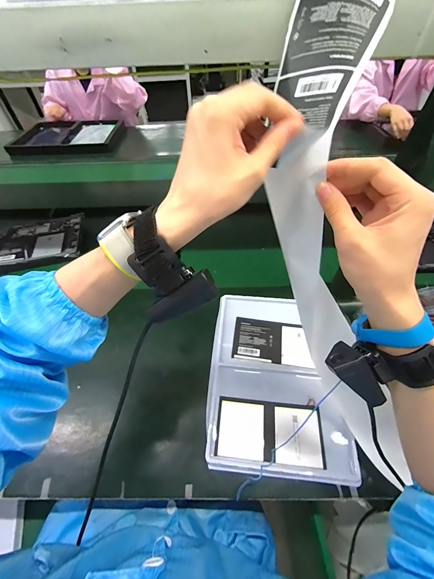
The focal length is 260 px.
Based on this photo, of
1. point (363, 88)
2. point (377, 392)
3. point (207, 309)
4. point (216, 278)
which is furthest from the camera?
point (363, 88)

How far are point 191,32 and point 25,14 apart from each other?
16.8 cm

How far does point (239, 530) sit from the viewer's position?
1.394 ft

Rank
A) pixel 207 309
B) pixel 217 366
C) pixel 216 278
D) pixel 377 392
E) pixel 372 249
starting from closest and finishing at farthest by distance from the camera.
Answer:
pixel 372 249, pixel 377 392, pixel 217 366, pixel 207 309, pixel 216 278

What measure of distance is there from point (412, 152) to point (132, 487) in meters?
0.634

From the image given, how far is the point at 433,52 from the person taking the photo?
283mm

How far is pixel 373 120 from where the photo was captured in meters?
1.085

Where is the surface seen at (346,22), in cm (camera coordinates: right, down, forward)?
(10.7, -22.0, 21.2)

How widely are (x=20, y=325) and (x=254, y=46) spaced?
0.369m

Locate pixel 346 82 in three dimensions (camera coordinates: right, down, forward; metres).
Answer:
(0.105, -0.167, 0.208)

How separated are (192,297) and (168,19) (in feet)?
0.940

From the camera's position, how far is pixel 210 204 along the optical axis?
197 mm

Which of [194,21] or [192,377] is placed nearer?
[194,21]

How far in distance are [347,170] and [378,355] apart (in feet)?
0.560

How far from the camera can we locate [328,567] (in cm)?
43.9

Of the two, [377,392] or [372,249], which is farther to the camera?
[377,392]

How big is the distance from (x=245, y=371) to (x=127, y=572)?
32.4cm

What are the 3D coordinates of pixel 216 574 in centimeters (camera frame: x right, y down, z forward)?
(-0.1, 31.1, 28.1)

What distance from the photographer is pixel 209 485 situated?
1.311 ft

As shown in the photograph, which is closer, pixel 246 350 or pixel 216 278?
pixel 246 350

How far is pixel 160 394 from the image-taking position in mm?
502

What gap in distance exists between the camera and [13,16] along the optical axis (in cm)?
26.3

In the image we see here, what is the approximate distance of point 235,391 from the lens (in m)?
0.470
